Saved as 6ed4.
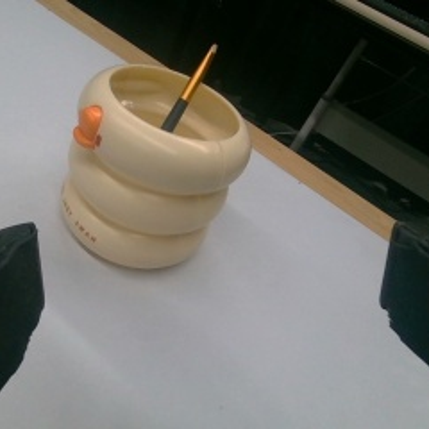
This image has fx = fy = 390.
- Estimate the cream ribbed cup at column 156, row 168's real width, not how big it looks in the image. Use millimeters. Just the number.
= 91
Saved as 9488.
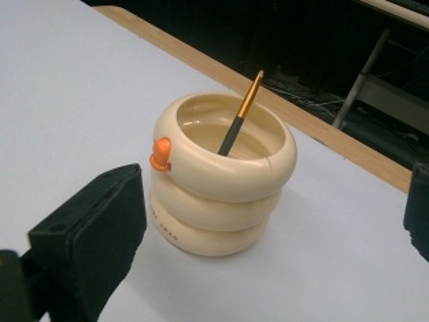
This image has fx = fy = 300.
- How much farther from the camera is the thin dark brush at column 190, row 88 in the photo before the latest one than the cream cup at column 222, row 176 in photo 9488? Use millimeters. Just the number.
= 65
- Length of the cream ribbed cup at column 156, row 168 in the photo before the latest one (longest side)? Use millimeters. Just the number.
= 129
